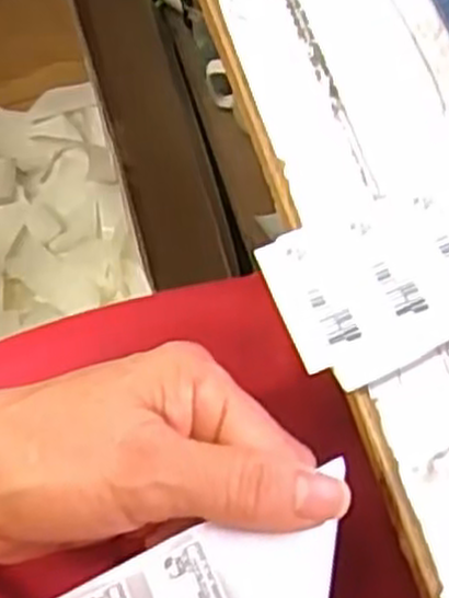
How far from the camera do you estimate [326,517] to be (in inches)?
10.43

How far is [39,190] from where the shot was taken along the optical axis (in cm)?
114.7

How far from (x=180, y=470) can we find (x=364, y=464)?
0.159 m

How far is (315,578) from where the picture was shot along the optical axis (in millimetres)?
261

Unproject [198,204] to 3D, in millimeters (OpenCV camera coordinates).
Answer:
(-27, -101, 909)

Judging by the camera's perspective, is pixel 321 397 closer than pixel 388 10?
No

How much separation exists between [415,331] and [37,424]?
12.9 centimetres

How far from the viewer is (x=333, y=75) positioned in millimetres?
352

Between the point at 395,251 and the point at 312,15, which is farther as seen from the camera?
the point at 312,15

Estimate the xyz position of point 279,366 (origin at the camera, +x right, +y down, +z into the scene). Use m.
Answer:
(0.026, 0.030, 0.397)

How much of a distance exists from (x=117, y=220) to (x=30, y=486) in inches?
33.93

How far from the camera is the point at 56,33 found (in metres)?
1.109

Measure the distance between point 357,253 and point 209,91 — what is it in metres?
0.711

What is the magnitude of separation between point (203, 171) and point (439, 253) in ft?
2.035

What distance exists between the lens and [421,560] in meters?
0.291

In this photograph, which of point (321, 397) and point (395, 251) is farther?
point (321, 397)

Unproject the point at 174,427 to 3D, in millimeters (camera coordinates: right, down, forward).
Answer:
(-15, 38, 267)

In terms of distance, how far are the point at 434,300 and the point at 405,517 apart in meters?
0.073

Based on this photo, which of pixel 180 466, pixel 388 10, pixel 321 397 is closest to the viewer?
pixel 180 466

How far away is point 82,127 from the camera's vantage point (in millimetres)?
1181

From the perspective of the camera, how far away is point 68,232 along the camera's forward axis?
108.1 cm

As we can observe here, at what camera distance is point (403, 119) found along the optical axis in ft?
1.106

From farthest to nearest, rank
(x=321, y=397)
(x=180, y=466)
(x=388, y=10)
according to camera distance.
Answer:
(x=321, y=397)
(x=388, y=10)
(x=180, y=466)
